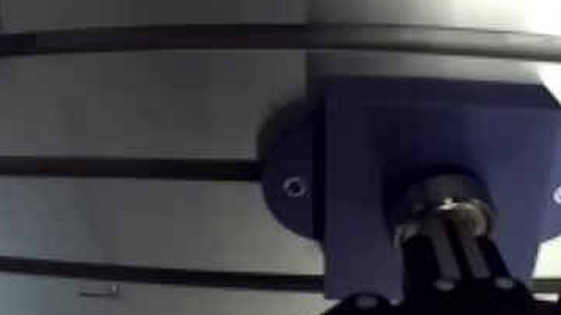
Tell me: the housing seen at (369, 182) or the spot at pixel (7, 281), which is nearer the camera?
housing seen at (369, 182)

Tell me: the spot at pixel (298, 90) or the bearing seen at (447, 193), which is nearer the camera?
bearing seen at (447, 193)

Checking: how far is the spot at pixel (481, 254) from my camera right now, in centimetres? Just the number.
15.0

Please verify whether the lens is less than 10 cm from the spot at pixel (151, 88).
Nope

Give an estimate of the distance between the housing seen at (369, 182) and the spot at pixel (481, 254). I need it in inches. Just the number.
1.9

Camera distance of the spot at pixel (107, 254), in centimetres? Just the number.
24.1

